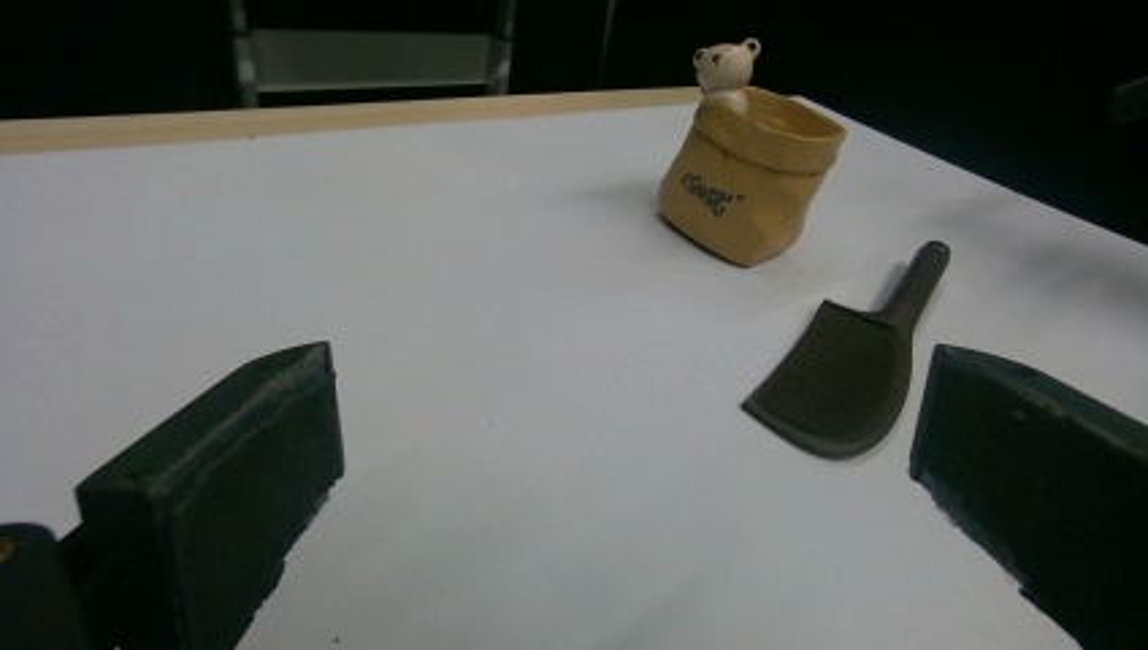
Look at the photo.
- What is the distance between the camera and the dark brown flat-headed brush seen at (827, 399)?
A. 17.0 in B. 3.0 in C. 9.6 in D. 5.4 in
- C.
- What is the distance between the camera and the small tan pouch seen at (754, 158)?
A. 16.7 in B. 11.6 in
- B.
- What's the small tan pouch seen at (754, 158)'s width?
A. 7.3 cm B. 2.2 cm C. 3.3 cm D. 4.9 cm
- A.
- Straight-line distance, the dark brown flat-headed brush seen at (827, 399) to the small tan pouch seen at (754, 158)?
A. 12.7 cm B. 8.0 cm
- A.
